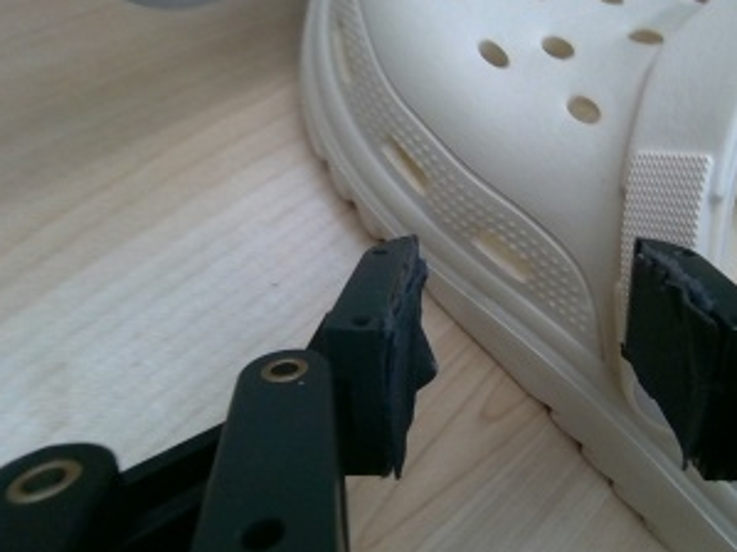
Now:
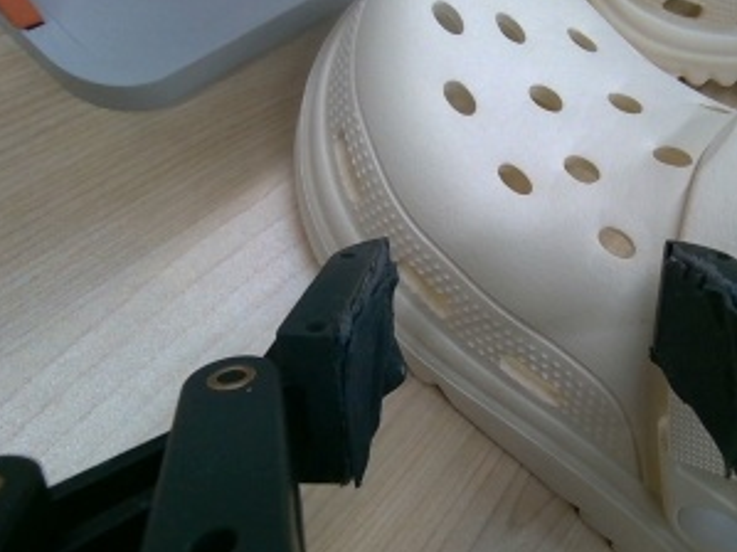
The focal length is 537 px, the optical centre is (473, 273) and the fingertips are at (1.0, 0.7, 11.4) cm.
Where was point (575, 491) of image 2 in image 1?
[550, 388]
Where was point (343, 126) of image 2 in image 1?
[343, 12]
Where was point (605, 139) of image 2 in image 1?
[583, 22]
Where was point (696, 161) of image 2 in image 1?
[664, 41]
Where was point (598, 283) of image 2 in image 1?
[564, 148]
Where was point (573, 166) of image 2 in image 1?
[549, 44]
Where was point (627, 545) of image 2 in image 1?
[598, 449]
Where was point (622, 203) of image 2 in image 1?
[592, 75]
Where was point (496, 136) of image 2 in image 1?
[479, 15]
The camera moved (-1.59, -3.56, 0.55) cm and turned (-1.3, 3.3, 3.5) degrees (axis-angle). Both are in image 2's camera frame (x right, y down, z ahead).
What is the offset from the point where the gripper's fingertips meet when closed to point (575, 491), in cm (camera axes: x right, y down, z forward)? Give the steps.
In image 1: (550, 388)
Lens distortion: small
Without the rotation = (550, 388) rotated by (1.3, -3.3, -3.5) degrees = (525, 371)
Disparity in y = 371 - 491 = -120 px
Pixels from centre = 371 - 273 = 98 px
Depth = (focal length * move down - pixels from centre * move ahead) / disparity = (537 * (-3.56) - 98 * 0.55) / (-120) = (-1911.72 - 53.9) / (-120) = -1965.62 / (-120) = 16.4 cm
Right of the camera = (x - centre x) * depth / focal length = (575 - 473) * 16.4 / 537 = 3.1 cm
Down from the camera = (y - centre y) * depth / focal length = (491 - 273) * 16.4 / 537 = 6.7 cm
From the fingertips = (right, down, depth) - fingertips = (3.1, 6.7, 16.4) - (1.0, 0.7, 11.4) = (2.1, 6.0, 5.0) cm
Would the fingertips close on that exact spot? no
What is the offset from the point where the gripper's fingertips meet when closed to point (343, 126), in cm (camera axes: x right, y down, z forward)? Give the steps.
In image 1: (343, 12)
Lens distortion: small
Without the rotation = (343, 12) rotated by (1.3, -3.3, -3.5) degrees = (291, 2)
Disparity in y = 2 - 126 = -124 px
Pixels from centre = 2 - 273 = -271 px
Depth = (focal length * move down - pixels from centre * move ahead) / disparity = (537 * (-3.56) - (-271) * 0.55) / (-124) = (-1911.72 - (-149.05)) / (-124) = -1762.67 / (-124) = 14.2 cm
Right of the camera = (x - centre x) * depth / focal length = (343 - 473) * 14.2 / 537 = -3.4 cm
Down from the camera = (y - centre y) * depth / focal length = (126 - 273) * 14.2 / 537 = -3.9 cm
From the fingertips = (right, down, depth) - fingertips = (-3.4, -3.9, 14.2) - (1.0, 0.7, 11.4) = (-4.4, -4.6, 2.8) cm
Would the fingertips close on that exact spot? no
